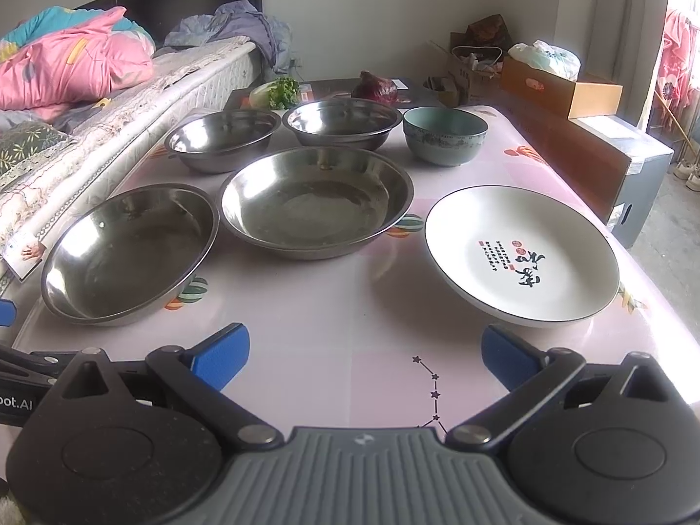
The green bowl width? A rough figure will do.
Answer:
about 10 cm
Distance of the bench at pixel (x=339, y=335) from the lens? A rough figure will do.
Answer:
about 26 cm
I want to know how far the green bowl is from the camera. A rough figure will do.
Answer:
about 41 cm
